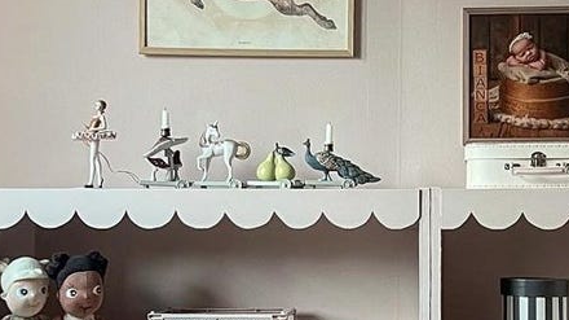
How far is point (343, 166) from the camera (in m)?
2.373
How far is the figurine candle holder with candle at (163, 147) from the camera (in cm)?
243.6
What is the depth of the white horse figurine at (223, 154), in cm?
243.9
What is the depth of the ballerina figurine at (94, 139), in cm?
245.9
